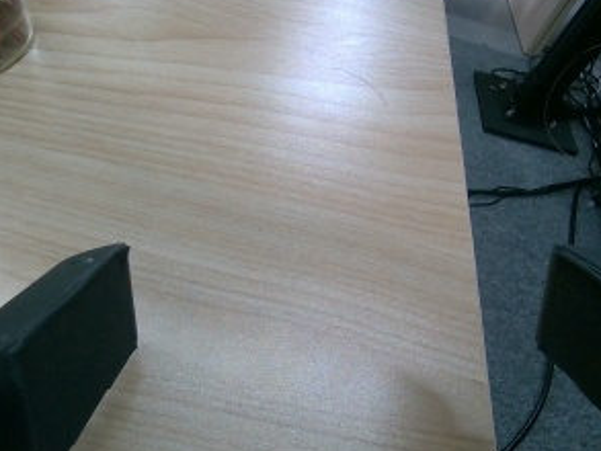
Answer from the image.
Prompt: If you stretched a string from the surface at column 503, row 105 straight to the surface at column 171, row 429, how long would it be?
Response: 141.7 cm

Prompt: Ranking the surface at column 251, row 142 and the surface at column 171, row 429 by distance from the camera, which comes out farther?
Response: the surface at column 251, row 142

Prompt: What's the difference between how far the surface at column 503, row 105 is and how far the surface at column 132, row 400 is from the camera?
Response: 120.9 cm

